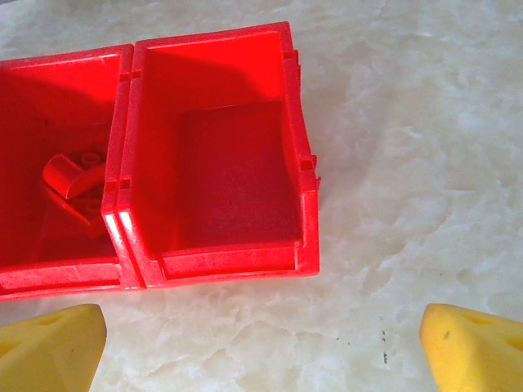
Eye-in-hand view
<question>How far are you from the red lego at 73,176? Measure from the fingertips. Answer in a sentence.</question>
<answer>From the fingertips, the distance to the red lego at 73,176 comes to 215 mm.</answer>
